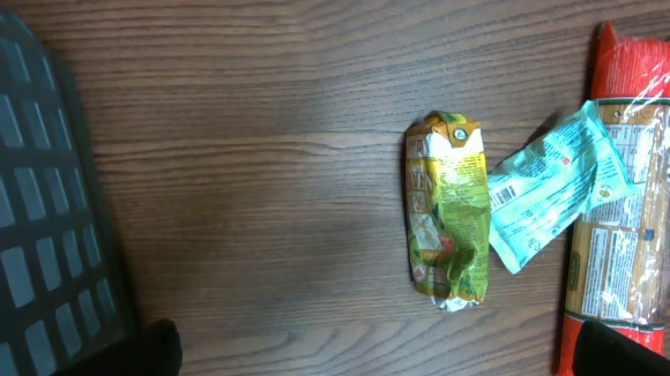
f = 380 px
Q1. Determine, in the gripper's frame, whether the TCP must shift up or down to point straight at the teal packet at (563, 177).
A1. down

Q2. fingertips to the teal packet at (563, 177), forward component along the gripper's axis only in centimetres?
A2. around 20.2 centimeters

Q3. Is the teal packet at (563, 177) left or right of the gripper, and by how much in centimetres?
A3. right: 14.9 centimeters

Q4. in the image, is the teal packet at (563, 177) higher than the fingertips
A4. yes

